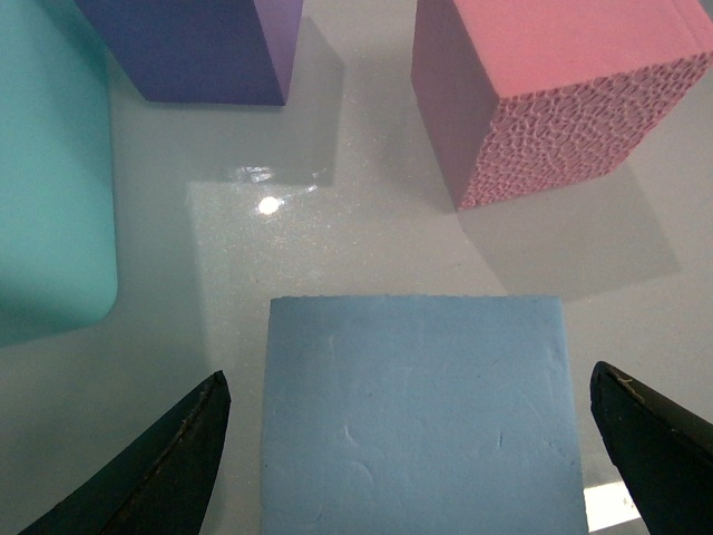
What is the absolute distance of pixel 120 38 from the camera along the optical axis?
14.6 cm

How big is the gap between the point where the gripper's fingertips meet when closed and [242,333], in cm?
7.0

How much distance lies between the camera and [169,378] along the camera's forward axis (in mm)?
149

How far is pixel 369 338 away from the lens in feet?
0.28

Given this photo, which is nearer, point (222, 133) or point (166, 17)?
point (166, 17)

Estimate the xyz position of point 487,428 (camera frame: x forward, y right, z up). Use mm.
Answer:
(80, 24, -28)

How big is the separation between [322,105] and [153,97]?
0.221 ft

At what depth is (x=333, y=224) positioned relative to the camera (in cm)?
16.5

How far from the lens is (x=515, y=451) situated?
7.8cm

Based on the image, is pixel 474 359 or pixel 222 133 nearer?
pixel 474 359

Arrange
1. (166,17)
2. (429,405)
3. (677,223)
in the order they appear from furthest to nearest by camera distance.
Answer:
(677,223)
(166,17)
(429,405)

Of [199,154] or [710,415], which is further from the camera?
[199,154]

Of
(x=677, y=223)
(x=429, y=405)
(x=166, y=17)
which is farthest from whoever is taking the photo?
(x=677, y=223)

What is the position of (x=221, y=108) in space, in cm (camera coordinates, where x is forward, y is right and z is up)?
(18.3, -5.6, 6.9)

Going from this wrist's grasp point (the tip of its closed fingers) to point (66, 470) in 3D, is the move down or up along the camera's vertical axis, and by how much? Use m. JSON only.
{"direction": "down", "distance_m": 0.042}

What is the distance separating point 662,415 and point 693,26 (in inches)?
3.70

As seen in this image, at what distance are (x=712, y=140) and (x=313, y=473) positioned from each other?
0.636ft

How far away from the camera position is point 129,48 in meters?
0.15

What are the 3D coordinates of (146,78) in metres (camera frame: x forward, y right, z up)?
(0.165, -0.078, 0.073)

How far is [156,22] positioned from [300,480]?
14.1 cm

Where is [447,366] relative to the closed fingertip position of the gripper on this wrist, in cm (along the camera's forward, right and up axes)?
(-1.8, 0.8, 0.4)

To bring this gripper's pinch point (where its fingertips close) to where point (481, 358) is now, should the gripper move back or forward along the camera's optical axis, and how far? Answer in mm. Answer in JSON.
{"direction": "back", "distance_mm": 18}

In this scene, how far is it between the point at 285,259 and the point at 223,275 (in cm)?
2.3

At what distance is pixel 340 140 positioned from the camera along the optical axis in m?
0.18

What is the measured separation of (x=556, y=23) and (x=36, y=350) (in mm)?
189

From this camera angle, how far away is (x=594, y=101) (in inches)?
4.46

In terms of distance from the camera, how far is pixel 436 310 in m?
0.09
